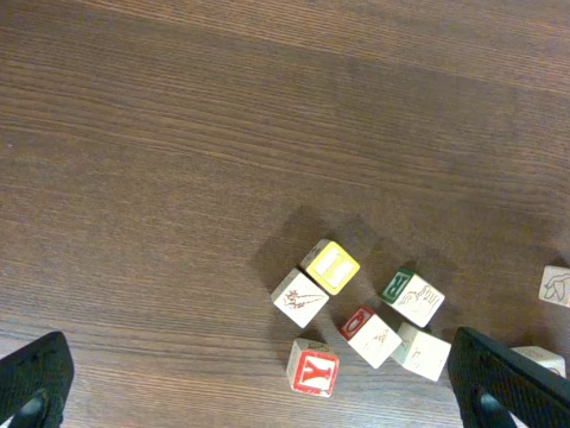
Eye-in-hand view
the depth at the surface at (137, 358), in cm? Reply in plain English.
The surface at (137, 358) is at a depth of 29.8 cm.
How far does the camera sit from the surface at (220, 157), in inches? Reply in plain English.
The distance between the lens and the surface at (220, 157) is 12.2 in.
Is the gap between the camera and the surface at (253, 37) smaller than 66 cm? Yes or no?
Yes.
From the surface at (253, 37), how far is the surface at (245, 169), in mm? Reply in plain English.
The surface at (253, 37) and the surface at (245, 169) are 108 mm apart.
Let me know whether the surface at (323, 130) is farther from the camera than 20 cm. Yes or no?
Yes.
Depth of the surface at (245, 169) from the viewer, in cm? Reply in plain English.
Looking through the camera, the surface at (245, 169) is about 31.1 cm away.
